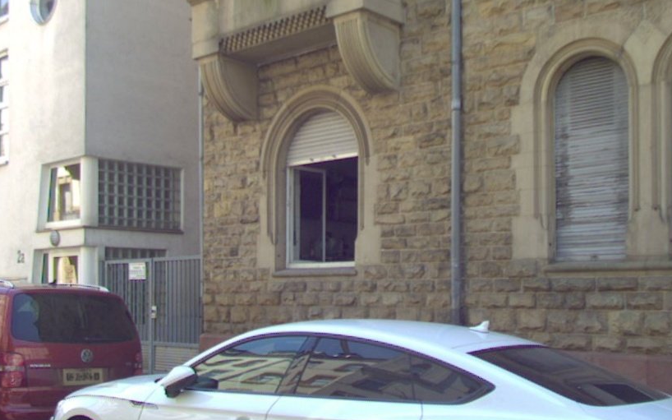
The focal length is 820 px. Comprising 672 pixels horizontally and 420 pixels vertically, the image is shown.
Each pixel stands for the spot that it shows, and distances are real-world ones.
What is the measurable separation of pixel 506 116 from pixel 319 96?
2.81 metres

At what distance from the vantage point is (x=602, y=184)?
8.41m

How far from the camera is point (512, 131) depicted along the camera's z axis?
8866 mm

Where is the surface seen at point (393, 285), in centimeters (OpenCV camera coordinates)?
(68, 88, 974)

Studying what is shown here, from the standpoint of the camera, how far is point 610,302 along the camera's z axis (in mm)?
8046

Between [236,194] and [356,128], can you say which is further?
[236,194]

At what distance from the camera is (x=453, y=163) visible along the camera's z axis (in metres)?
9.26

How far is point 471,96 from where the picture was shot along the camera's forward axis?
30.3 ft

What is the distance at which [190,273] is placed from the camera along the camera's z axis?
15754 millimetres

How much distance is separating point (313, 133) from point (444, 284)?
9.68 ft

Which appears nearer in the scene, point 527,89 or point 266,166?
point 527,89

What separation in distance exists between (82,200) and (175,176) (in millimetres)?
2417

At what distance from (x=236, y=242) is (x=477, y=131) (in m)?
4.03

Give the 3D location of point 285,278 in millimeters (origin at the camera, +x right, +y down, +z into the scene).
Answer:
(-682, 890, 10912)

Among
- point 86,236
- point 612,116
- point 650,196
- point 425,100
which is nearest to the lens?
point 650,196

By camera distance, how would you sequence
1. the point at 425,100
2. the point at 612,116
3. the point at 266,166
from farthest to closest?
the point at 266,166
the point at 425,100
the point at 612,116

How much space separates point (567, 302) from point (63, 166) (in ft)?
33.0

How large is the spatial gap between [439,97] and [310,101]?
197 cm

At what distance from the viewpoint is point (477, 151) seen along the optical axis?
9.12 metres

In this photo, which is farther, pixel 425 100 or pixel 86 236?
pixel 86 236

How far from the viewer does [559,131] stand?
8726mm

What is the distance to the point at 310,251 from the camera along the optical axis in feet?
42.8

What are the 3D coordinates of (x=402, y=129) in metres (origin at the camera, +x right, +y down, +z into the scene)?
(0.78, -0.92, 9.83)
